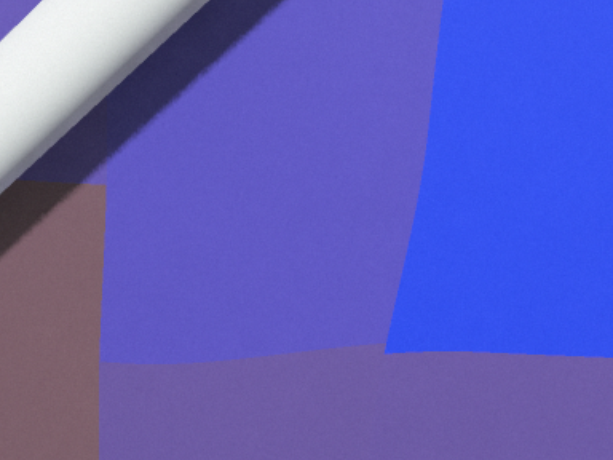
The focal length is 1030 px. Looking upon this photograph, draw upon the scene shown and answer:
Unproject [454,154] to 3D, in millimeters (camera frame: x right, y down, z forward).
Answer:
(18, -9, 124)

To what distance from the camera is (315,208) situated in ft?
0.415

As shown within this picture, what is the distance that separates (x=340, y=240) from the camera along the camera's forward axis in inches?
5.03

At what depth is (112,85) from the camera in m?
0.112

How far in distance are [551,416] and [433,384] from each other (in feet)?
0.054

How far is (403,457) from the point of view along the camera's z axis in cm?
13.9

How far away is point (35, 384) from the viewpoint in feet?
0.441

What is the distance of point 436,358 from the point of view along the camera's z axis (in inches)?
5.26

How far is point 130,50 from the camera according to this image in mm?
109

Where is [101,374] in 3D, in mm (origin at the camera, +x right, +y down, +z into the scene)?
(-27, 19, 134)

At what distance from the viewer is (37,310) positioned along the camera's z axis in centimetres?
13.1
